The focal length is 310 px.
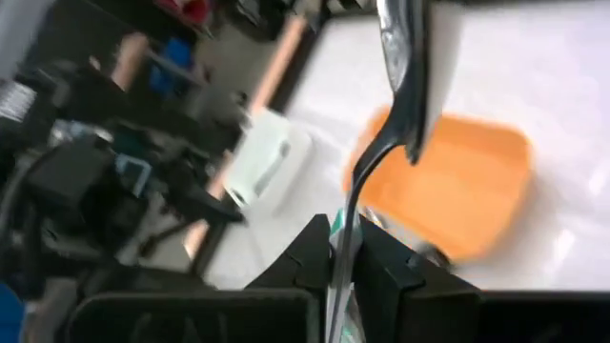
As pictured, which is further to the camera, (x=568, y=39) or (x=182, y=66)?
(x=182, y=66)

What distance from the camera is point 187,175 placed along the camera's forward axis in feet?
0.895

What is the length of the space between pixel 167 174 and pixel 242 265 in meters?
0.443

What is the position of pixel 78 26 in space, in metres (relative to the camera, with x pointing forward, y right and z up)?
(3.330, -2.476, 1.606)

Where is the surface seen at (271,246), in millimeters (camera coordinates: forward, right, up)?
(621, -69, -147)

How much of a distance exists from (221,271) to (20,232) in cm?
52.3

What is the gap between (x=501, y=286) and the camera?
329 mm

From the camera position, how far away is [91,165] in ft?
0.704

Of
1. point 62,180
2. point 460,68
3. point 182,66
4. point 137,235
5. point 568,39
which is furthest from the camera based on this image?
point 182,66

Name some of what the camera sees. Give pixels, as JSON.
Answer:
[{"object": "teal-handled silver spoon", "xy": [400, 66]}]

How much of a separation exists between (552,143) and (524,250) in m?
0.124

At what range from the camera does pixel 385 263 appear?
0.227 ft

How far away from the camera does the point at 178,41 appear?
3.680m

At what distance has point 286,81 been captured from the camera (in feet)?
2.509

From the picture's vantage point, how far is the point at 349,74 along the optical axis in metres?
0.630

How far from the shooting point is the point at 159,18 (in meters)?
3.670

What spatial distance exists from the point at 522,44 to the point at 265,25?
2725mm
